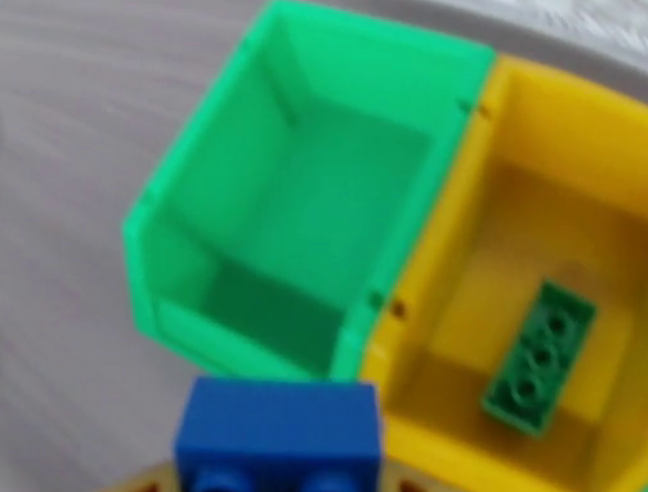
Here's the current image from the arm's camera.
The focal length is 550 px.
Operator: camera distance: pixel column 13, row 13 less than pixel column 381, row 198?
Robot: No.
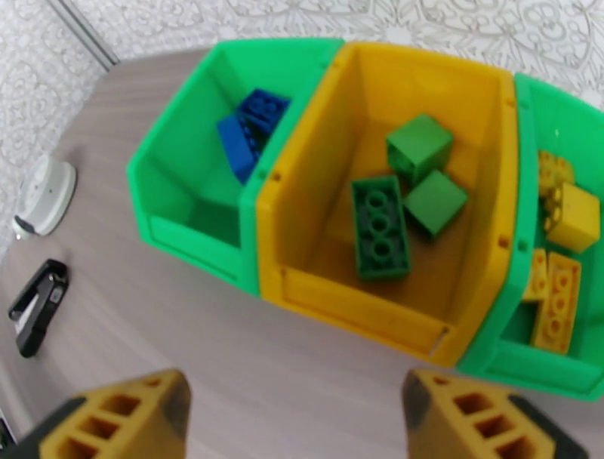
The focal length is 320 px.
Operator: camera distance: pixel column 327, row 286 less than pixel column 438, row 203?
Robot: Yes.
